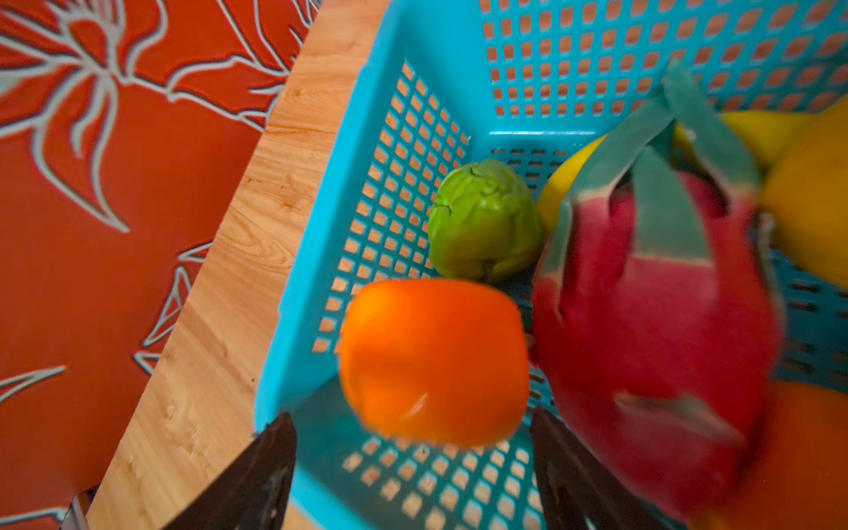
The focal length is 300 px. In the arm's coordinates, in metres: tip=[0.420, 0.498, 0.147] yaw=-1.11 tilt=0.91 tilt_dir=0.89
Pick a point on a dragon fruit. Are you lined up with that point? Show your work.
Dragon fruit: pixel (652, 321)
Where the gripper would land, going straight down: (498, 394)
Gap right in the image ≈ 0.075 m
Gap up in the image ≈ 0.029 m
Image right, in the arm's axes = (cos(yaw), sin(yaw)) = (cos(-1.11), sin(-1.11)) = (0.445, -0.896)
Image up, in the arm's axes = (-sin(yaw), cos(yaw)) = (0.896, 0.445)
Move = gap right · image right + gap up · image up = 0.075 · (0.445, -0.896) + 0.029 · (0.896, 0.445) = (0.059, -0.054) m
Goal = tip + move = (0.420, 0.498) + (0.059, -0.054) = (0.479, 0.444) m
Distance to move = √(0.059² + (-0.054)²) = 0.080 m
Lined up (within 0.02 m)? 0.080 ≥ 0.02, so no
